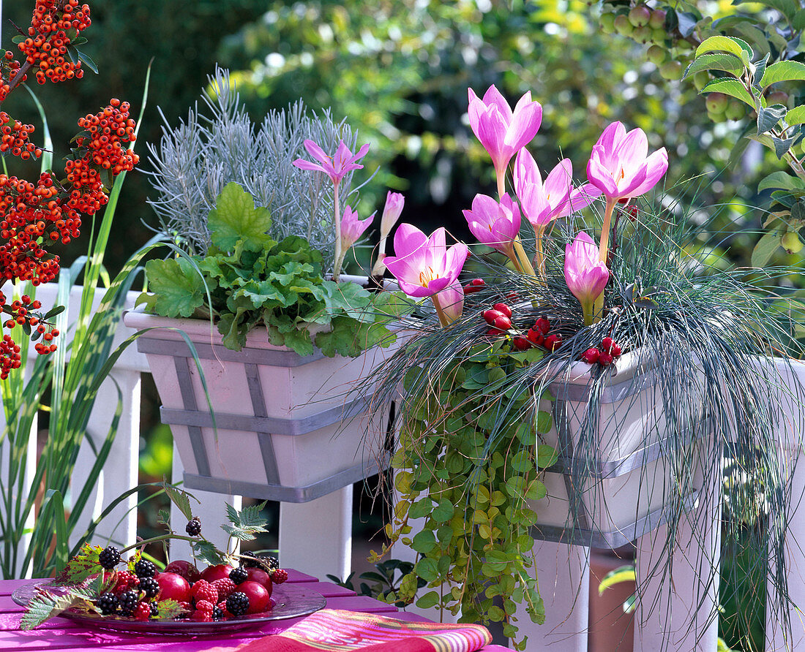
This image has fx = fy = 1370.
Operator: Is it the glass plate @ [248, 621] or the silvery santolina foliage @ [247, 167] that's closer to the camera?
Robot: the glass plate
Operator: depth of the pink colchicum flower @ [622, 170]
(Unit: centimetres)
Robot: 115.0cm
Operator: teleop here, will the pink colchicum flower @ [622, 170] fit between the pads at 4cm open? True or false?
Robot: false
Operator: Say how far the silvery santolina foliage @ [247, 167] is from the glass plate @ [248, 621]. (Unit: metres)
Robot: 0.503m
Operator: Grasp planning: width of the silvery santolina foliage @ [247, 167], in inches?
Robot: 7.6in
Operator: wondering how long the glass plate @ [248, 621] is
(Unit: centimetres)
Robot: 25.7cm
